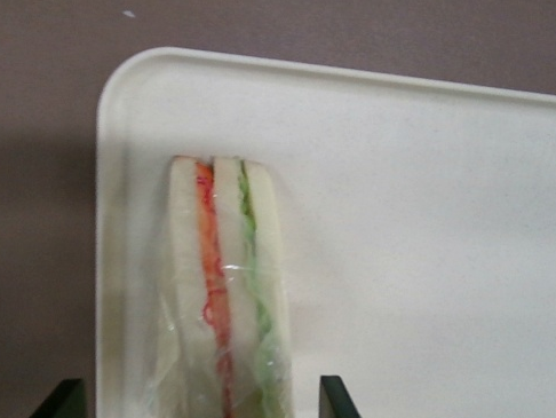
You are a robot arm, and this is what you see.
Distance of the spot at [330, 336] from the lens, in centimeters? Around 25.3 centimeters.
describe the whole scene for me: A sandwich in clear plastic wrap lies on an off-white tray with a raised rim, with red and green filling showing between the white bread layers. The tray sits on a plain brown surface. Two dark gripper tips poke in at the bottom edge.
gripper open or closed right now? It's open, with the two tips well apart.
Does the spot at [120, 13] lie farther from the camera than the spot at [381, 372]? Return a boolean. False
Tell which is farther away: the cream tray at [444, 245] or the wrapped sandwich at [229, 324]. The cream tray.
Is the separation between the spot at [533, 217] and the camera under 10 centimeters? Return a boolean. False
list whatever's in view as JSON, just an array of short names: ["wrapped sandwich", "tray", "brown surface", "gripper fingertips"]
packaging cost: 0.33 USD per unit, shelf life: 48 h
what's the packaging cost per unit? 0.33 USD
